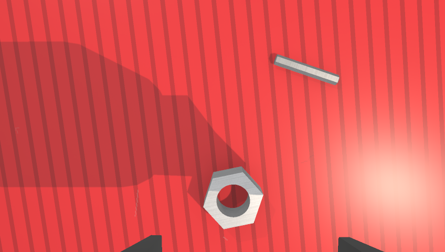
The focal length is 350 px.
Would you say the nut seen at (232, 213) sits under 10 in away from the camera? Yep.
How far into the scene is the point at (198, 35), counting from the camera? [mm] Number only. 220
